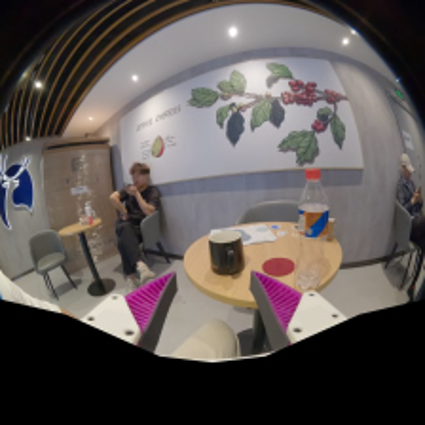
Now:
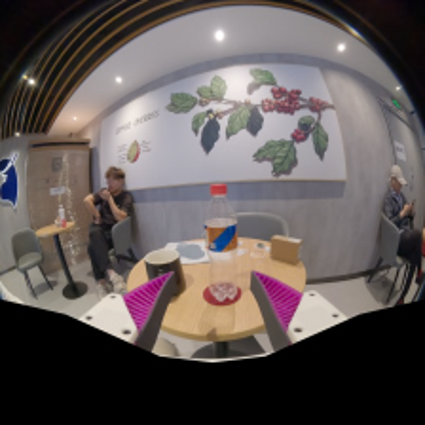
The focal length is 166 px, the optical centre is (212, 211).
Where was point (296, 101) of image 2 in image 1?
[313, 93]
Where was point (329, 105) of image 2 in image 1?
[342, 96]
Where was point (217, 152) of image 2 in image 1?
[243, 144]
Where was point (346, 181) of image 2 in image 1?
[363, 169]
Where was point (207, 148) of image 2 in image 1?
[234, 141]
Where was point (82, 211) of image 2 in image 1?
[106, 208]
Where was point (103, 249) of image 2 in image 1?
[133, 243]
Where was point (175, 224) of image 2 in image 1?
[204, 215]
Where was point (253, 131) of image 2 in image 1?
[276, 123]
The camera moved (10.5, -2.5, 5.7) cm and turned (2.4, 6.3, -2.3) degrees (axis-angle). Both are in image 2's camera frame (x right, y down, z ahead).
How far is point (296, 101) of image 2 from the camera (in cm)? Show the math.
In image 1: (313, 93)
Lens distortion: too large to triangulate
Depth by eye ~ 107.1 cm
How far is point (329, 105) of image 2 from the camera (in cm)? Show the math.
In image 1: (342, 96)
Lens distortion: too large to triangulate
Depth by eye ~ 96.6 cm
